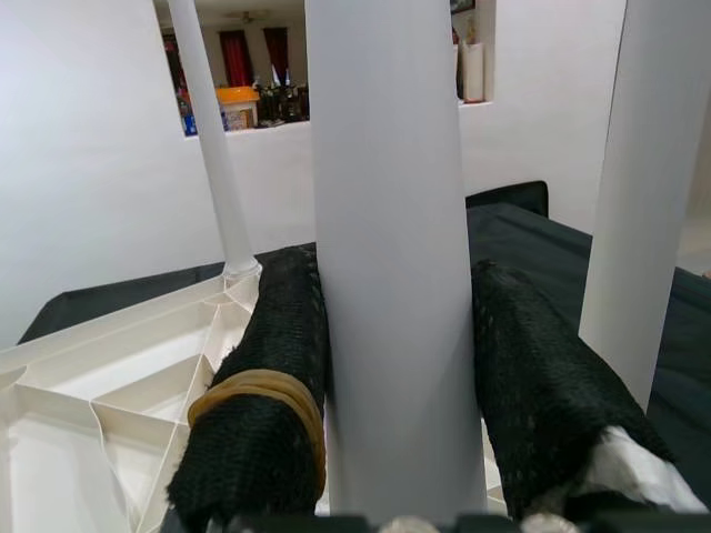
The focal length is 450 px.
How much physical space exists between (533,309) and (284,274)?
0.146 feet

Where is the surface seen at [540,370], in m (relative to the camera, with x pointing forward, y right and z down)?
(0.061, 0.026, 0.015)

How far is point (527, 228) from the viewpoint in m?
0.861

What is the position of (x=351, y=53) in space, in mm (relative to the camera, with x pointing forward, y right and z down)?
(75, 0, -35)

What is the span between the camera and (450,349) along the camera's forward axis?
79mm

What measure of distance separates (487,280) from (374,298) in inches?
0.88

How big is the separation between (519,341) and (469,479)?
3.5cm

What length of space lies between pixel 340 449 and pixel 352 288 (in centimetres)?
3.2

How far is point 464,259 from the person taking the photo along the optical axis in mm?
84

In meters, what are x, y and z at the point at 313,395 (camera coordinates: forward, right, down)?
(0.065, -0.006, 0.020)

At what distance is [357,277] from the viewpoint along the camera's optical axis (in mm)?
79

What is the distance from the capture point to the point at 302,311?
0.253 feet

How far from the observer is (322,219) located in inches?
3.32

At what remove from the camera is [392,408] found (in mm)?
79

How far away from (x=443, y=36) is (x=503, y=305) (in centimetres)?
4.9

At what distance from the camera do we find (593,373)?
5.9cm

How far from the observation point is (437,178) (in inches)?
3.09

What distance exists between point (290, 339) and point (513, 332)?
35 millimetres
